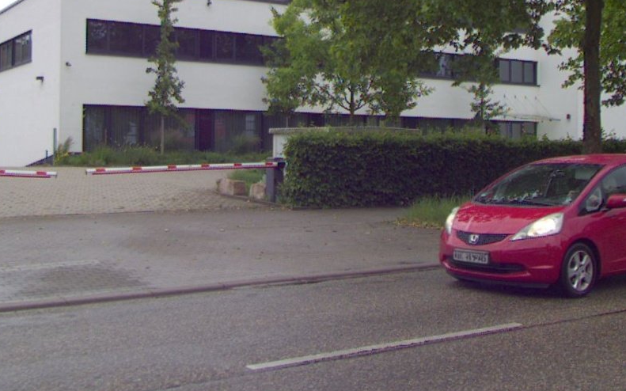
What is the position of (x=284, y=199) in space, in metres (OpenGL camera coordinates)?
(-0.67, -0.09, -17.37)

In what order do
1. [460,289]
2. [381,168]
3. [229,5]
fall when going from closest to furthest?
[460,289]
[381,168]
[229,5]

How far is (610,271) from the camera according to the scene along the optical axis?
9.24 meters

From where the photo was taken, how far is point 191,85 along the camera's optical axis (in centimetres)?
3302

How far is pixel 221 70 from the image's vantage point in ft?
111

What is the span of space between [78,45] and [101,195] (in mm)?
14135

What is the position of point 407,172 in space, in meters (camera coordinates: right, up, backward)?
(2.28, 0.55, -19.57)

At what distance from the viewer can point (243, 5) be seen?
34.3 meters

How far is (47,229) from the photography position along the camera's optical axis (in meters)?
12.7

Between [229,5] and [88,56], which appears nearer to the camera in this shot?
[88,56]

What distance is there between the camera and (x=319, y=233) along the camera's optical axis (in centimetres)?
1312

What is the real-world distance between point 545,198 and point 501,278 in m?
1.05

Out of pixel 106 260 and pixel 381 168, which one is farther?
pixel 381 168

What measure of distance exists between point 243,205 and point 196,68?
17.7 m

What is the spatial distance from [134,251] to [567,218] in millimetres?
5641

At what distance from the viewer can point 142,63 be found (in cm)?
3156

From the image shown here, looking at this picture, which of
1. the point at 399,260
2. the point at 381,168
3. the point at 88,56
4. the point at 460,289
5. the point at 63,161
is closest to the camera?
the point at 460,289

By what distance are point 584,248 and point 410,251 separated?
3159 mm

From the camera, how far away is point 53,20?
29635mm

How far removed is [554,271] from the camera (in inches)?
367

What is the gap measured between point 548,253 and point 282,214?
7.16m

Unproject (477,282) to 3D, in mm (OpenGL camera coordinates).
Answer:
(1864, -952, -9375)

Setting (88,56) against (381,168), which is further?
(88,56)
